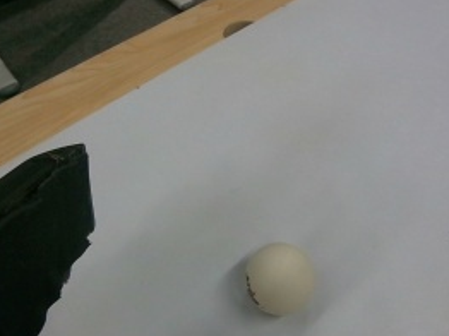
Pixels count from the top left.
Q1. Looking at the picture, what's the actual width of the ball?
A1. around 3.9 cm

